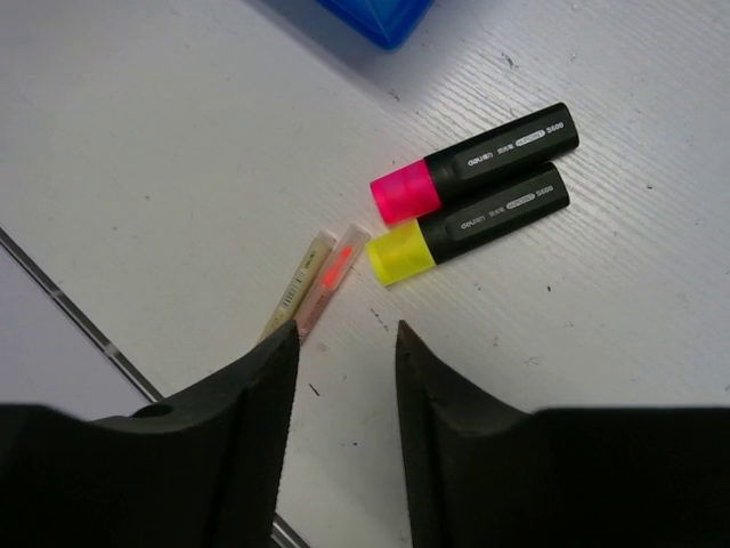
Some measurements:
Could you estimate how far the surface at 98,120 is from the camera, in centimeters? Its depth is about 30.7 cm.
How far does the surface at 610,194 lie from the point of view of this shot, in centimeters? Its depth is about 21.9 cm.
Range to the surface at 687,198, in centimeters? That's 21.0 cm.
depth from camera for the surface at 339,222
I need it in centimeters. Roughly 26.1 cm.
